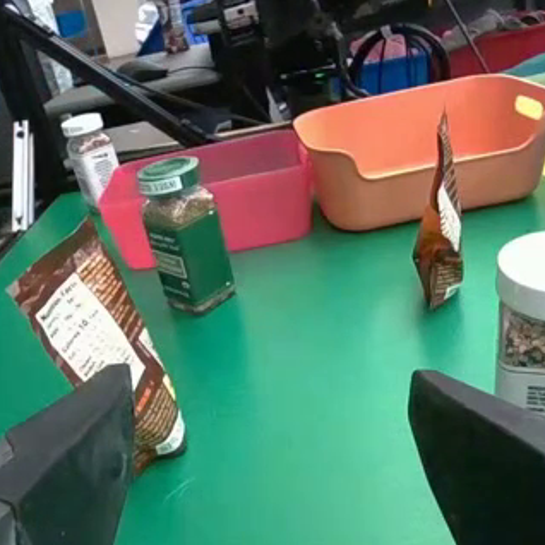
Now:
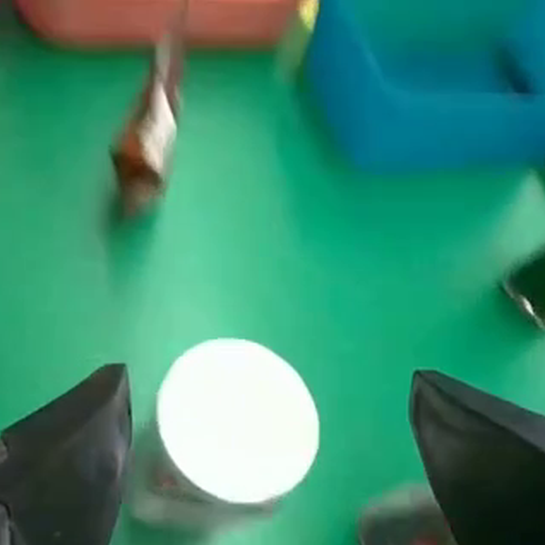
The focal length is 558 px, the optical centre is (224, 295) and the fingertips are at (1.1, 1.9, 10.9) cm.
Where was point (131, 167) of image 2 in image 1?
[430, 255]
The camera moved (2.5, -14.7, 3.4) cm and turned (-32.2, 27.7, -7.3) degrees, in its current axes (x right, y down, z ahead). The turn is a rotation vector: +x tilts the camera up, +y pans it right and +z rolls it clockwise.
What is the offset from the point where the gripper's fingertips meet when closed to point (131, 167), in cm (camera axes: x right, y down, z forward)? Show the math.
In image 1: (430, 255)
Lens distortion: small
Corrected for the turn = (430, 255) rotated by (32.2, -27.7, 7.3) degrees = (184, -90)
Disparity in y = -90 - 167 = -257 px
Pixels from centre = -90 - 295 = -385 px
Depth = (focal length * move down - pixels from centre * move ahead) / disparity = (558 * (-14.7) - (-385) * 3.4) / (-257) = (-8202.6 - (-1309)) / (-257) = -6893.6 / (-257) = 26.8 cm
Right of the camera = (x - centre x) * depth / focal length = (131 - 224) * 26.8 / 558 = -4.5 cm
Down from the camera = (y - centre y) * depth / focal length = (167 - 295) * 26.8 / 558 = -6.1 cm
From the fingertips = (right, down, depth) - fingertips = (-4.5, -6.1, 26.8) - (1.1, 1.9, 10.9) = (-5.6, -8.0, 15.9) cm
If I closed now, would that point be between the fingertips? no
